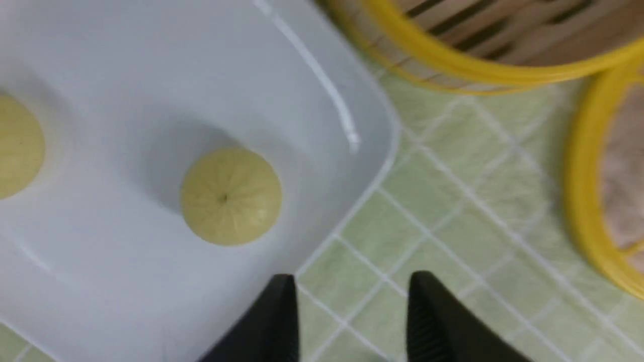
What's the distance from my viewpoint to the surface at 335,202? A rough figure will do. 28 cm
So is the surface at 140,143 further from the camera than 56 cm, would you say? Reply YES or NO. NO
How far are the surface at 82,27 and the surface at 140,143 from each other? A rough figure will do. 7 cm
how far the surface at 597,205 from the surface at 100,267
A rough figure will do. 31 cm
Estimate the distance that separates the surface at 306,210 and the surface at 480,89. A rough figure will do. 13 cm
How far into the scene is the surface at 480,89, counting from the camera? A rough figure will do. 27 cm
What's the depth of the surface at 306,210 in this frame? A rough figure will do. 28 cm
